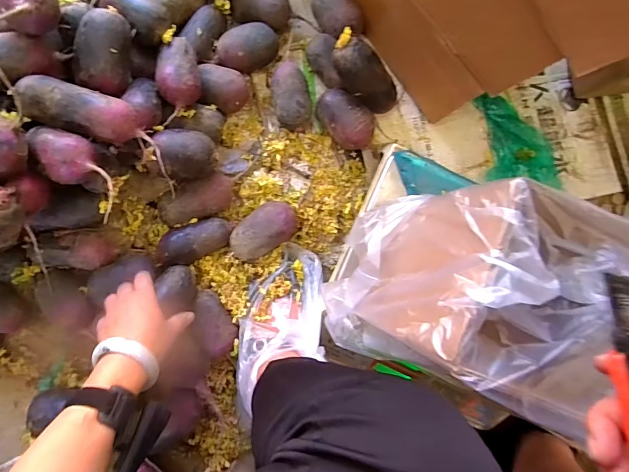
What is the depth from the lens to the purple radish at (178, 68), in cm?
56.9
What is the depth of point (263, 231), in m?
0.569
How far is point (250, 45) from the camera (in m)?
0.600
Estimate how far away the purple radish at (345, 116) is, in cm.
62.4
